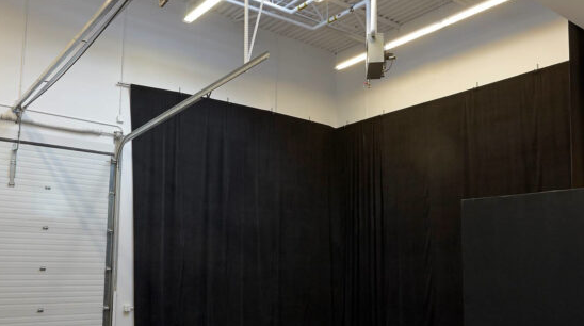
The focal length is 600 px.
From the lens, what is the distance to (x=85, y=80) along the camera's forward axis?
9165mm

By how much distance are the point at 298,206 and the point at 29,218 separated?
492 cm

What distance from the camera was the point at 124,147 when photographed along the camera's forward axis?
373 inches

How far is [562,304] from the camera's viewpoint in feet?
12.0

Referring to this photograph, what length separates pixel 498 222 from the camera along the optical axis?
404 centimetres

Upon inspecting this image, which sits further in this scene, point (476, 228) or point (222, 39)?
point (222, 39)

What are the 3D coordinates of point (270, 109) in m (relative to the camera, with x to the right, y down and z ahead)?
(-0.43, -1.04, 11.48)

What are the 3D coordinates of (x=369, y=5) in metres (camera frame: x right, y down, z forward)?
(0.87, -1.79, 6.74)

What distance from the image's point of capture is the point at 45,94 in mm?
8703

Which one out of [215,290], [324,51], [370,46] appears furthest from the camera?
[324,51]

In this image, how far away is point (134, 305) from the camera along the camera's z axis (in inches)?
366

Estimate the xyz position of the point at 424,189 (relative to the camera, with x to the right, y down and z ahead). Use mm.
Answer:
(2235, 430, 10258)

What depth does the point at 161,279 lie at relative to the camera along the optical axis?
9532mm

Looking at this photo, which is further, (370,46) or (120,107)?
(120,107)

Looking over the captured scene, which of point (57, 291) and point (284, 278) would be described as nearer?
point (57, 291)

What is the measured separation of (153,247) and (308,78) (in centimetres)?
476

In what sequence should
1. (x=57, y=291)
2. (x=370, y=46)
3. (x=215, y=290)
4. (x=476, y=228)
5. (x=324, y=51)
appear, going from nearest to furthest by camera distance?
(x=476, y=228), (x=370, y=46), (x=57, y=291), (x=215, y=290), (x=324, y=51)

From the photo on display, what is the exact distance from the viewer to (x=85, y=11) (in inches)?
363

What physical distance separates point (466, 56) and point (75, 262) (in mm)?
6987

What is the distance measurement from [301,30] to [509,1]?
3932mm

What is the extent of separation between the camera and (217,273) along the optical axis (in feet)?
33.6

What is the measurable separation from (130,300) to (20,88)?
3.56m

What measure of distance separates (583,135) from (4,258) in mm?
7288
